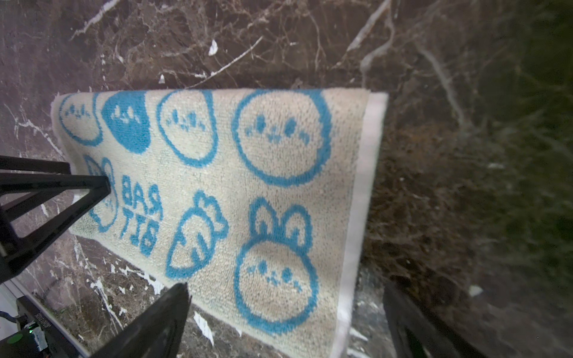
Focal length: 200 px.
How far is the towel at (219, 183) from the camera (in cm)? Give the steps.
True size: about 13.1 cm
Endpoints: (219, 89), (221, 319)
Size in the image = sqrt((221 - 219)^2 + (319 - 89)^2) = 230 px
Depth = focal length * true size / size in the image = 200 * 13.1 / 230 = 11.4 cm
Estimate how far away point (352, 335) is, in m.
0.112
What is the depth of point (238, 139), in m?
0.104
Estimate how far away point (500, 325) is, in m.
0.084
